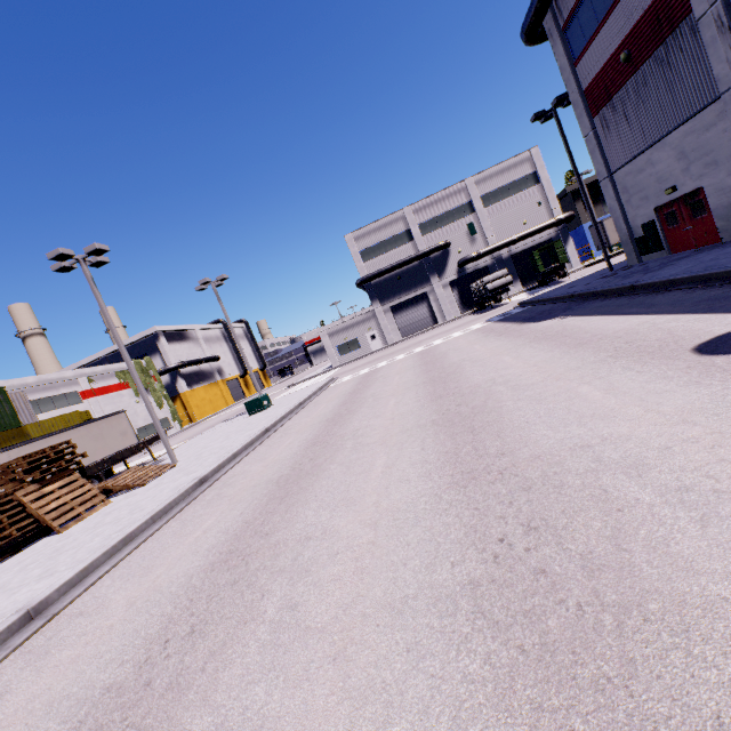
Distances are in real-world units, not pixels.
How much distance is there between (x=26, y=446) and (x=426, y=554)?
77.6ft

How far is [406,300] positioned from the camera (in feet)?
155

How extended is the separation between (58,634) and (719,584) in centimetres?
763

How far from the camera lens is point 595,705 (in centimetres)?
191

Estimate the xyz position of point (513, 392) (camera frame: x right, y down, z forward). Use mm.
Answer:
(3078, 559, 7605)

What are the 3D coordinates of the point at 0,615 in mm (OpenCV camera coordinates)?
(-6190, 4233, 6199)

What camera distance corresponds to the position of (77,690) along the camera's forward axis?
3.80m

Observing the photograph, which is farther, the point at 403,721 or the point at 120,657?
the point at 120,657

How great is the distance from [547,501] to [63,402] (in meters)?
47.6

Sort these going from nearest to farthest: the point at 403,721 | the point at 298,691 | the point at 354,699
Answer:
the point at 403,721
the point at 354,699
the point at 298,691

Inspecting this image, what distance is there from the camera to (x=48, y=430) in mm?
24719

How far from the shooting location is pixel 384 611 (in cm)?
314

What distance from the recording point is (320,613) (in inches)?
135

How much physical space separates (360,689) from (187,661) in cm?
205

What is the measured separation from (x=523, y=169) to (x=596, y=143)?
90.8 feet

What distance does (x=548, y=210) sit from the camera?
43.7 meters

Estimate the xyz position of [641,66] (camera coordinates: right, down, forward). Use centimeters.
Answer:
(1140, -1234, 1510)

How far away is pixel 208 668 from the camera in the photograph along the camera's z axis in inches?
131

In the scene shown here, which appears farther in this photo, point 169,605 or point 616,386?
point 616,386

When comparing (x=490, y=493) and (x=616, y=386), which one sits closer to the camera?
(x=490, y=493)

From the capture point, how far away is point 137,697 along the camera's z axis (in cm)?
334

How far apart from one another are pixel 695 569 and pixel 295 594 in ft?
11.3

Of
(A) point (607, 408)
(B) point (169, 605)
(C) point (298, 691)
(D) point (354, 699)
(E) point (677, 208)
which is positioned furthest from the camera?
(E) point (677, 208)
